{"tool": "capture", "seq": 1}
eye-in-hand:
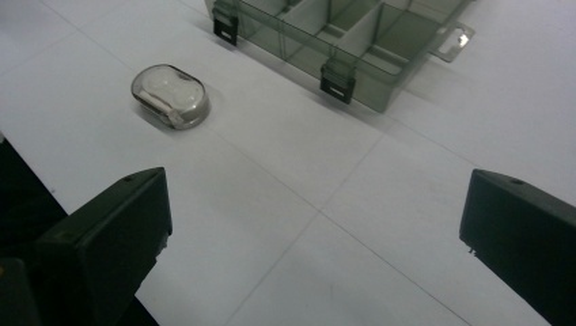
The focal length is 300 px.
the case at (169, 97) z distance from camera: 222 millimeters
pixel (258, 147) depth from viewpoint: 216 millimeters
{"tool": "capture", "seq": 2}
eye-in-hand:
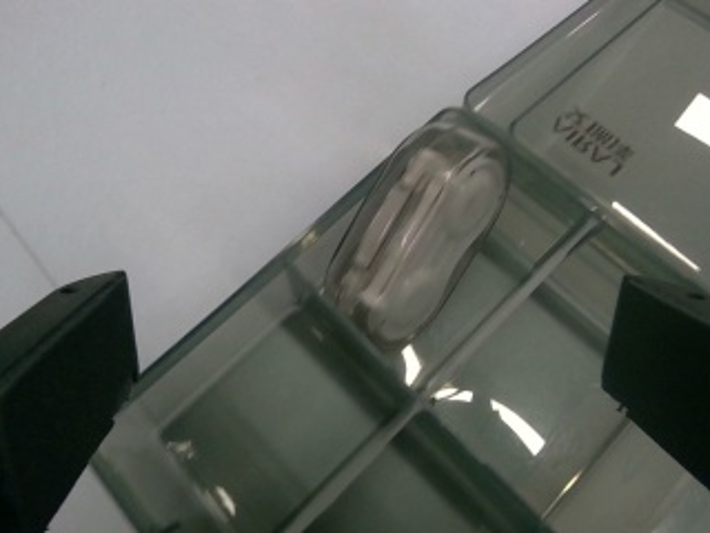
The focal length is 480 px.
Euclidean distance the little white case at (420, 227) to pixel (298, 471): 81 millimeters
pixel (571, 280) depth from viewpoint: 162 millimeters
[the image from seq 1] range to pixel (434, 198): 190 millimeters
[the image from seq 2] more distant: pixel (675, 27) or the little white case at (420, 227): pixel (675, 27)
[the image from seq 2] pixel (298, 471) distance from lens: 143 millimeters
